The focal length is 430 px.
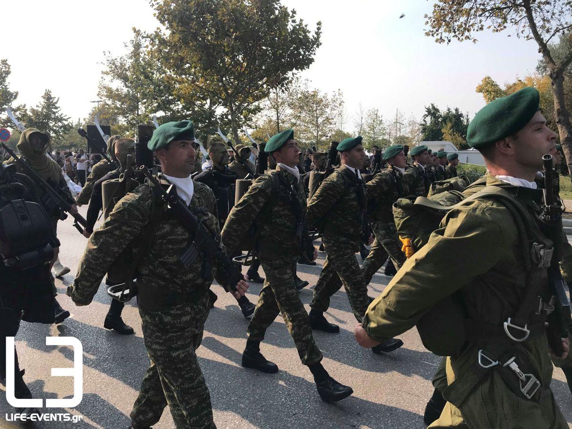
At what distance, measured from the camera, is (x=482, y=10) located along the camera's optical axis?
40.0 ft

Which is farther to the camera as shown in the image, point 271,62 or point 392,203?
point 271,62

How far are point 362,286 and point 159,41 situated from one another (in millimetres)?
16221

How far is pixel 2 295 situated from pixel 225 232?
5.57 ft

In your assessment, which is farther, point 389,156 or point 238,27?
point 238,27

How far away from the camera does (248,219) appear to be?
359cm

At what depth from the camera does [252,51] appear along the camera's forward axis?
656 inches

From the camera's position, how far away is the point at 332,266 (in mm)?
4301

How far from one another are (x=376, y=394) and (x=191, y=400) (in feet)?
5.48

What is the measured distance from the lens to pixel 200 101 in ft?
63.8

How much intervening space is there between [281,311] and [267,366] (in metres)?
0.57

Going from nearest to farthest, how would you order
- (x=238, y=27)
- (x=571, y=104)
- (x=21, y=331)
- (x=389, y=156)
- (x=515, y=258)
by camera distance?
(x=515, y=258), (x=21, y=331), (x=389, y=156), (x=238, y=27), (x=571, y=104)

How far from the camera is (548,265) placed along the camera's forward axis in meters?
1.57

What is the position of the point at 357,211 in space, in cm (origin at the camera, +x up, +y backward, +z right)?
(3, -441, 73)

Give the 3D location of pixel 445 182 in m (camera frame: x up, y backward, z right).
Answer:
(0.24, -3.22, 1.19)

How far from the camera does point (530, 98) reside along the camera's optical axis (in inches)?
64.2

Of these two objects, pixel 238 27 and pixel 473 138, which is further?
pixel 238 27

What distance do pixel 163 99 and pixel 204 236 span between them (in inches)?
885

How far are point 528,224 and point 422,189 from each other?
5187mm

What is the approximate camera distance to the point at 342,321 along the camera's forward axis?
4938 mm

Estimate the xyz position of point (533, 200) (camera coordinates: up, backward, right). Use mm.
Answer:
(55, -1668, 964)

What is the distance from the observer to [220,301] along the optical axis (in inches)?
226

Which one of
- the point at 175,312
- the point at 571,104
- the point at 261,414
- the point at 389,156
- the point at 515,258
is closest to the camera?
the point at 515,258
